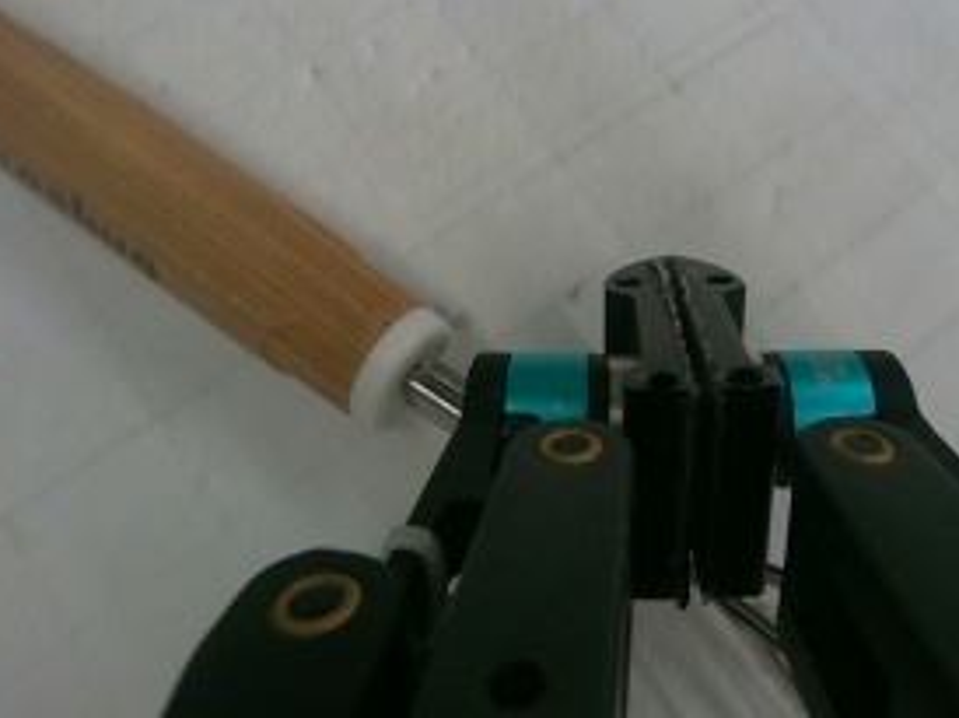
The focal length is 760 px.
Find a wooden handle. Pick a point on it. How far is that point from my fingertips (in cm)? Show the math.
Where the fingertips would meet: at (649, 340), depth ≈ 11.2 cm
Wooden handle: at (218, 239), depth ≈ 10.7 cm
Ahead = object depth - fingertip depth = 10.7 - 11.2 = -0.5 cm
Right of the fingertips ≈ -6.1 cm
Down from the fingertips ≈ -1.4 cm
Distance = √(ahead² + right² + down²) = √((-0.5)² + (-6.1)² + (-1.4)²) = 6.3 cm
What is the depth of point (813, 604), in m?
0.071
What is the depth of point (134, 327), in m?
0.113
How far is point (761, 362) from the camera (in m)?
0.078
